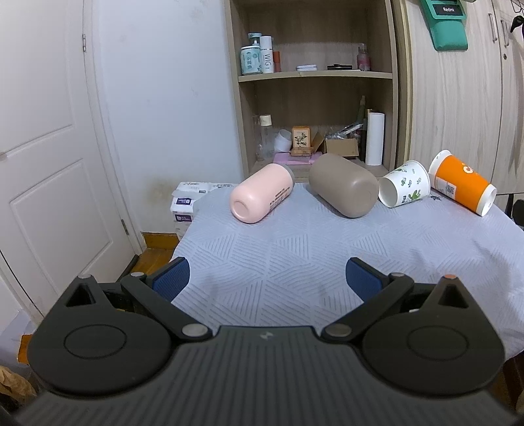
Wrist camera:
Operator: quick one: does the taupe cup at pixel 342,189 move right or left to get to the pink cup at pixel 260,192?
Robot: left
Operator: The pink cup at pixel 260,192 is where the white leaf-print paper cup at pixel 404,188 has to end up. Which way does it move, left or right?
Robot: left
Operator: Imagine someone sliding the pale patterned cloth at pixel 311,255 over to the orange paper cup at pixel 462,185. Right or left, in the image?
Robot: right
